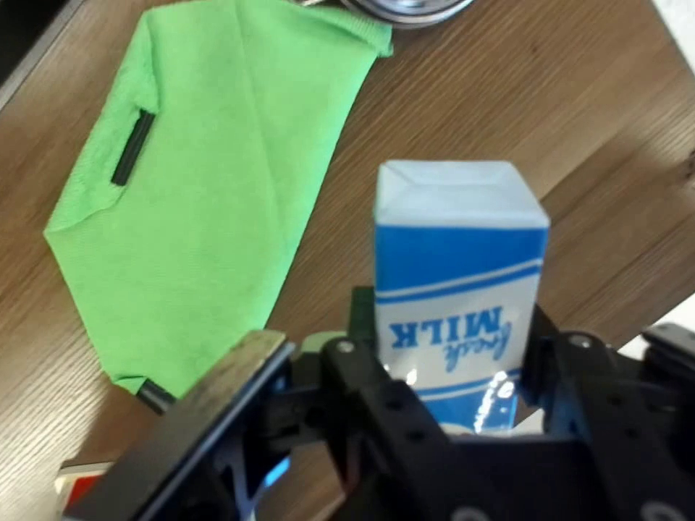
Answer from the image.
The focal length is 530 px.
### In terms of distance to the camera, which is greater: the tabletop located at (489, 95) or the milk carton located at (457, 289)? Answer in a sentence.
The tabletop is deeper.

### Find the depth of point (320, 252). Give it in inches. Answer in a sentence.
Point (320, 252) sits about 14.5 inches away.

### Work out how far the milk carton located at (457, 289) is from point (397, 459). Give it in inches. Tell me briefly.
Straight line: 2.2 inches.

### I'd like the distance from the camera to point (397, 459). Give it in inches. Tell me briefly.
Estimated at 3.2 inches.

